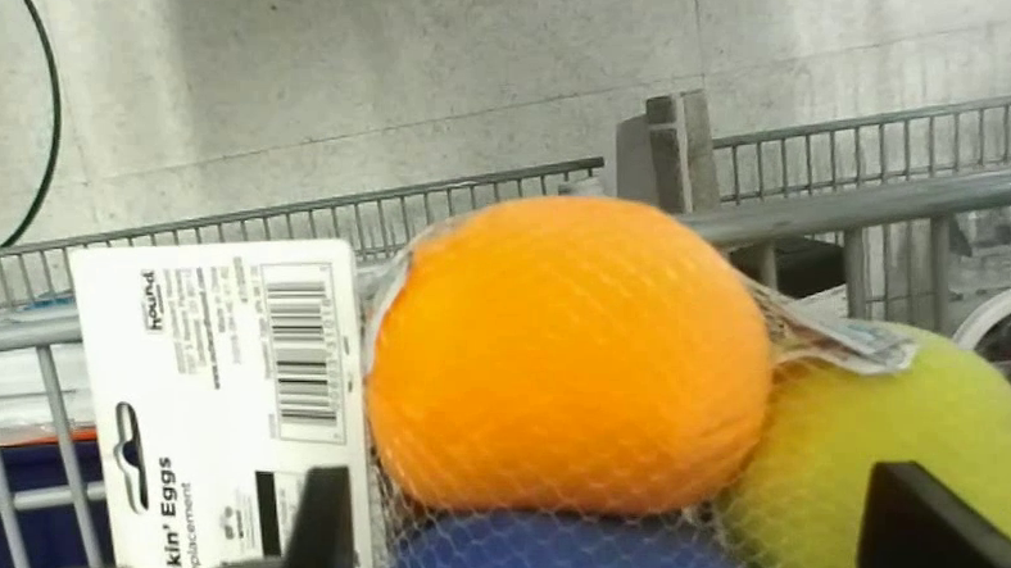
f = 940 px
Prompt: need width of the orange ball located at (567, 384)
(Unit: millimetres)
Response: 74

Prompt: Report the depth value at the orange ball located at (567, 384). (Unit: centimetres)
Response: 16.5

